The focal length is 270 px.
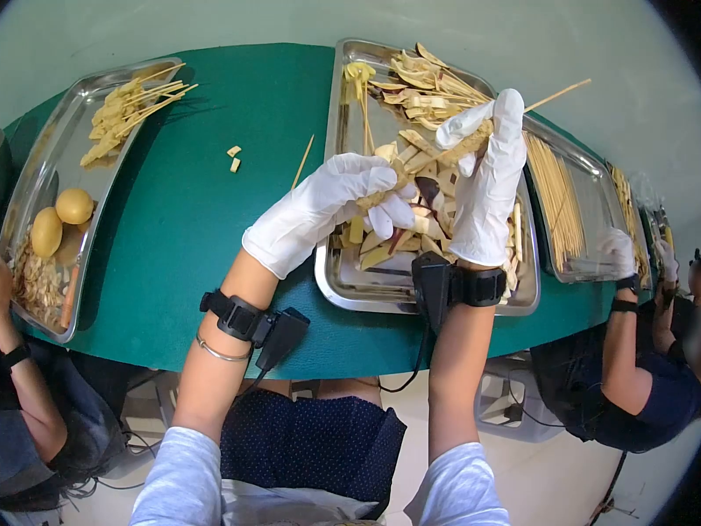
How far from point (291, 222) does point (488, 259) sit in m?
0.180

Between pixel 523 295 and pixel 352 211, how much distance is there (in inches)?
11.83

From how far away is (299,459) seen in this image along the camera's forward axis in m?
0.366

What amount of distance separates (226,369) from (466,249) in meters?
0.255

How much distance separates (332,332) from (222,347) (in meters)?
0.131

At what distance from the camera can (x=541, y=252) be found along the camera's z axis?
41.3 cm

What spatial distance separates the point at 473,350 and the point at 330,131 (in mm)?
310

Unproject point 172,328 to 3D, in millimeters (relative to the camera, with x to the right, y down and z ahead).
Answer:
(-214, 80, 270)

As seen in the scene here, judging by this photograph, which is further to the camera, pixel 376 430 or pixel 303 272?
pixel 376 430

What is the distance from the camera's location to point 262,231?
0.234 meters

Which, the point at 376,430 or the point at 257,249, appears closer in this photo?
the point at 257,249

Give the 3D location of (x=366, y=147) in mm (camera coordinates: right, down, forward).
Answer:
(26, -168, 371)

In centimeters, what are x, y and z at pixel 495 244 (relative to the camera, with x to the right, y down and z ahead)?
(12.8, -1.6, 21.4)

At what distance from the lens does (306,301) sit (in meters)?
0.313

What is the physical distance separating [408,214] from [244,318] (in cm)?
17.7

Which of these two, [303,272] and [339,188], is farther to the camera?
[303,272]

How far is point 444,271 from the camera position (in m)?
0.241

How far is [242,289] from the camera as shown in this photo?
0.237 m

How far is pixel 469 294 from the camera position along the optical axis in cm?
24.1

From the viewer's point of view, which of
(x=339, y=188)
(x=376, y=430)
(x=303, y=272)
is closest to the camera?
(x=339, y=188)

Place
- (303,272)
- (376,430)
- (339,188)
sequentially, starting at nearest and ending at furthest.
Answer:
(339,188) → (303,272) → (376,430)

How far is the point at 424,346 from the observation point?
0.305 meters

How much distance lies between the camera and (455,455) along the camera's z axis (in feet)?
0.717
